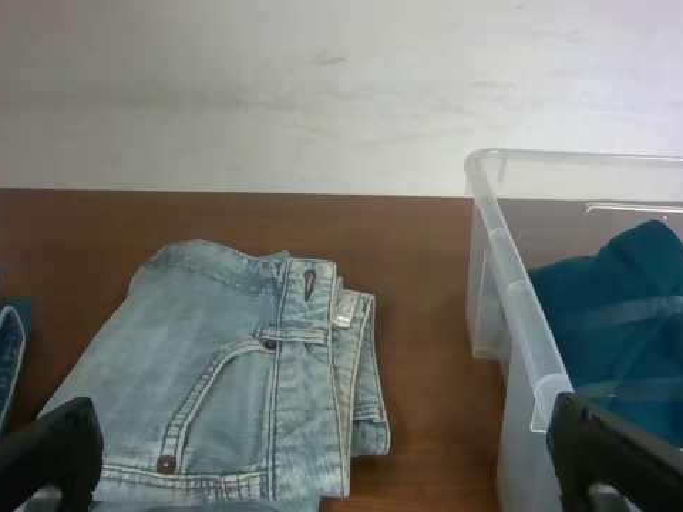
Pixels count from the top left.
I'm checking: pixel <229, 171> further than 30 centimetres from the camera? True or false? True
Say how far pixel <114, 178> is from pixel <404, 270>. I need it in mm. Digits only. 438
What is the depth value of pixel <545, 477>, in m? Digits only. 0.182
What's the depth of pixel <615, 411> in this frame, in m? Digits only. 0.226
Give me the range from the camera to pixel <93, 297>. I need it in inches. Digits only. 16.6
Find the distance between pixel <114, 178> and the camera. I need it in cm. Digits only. 63.9
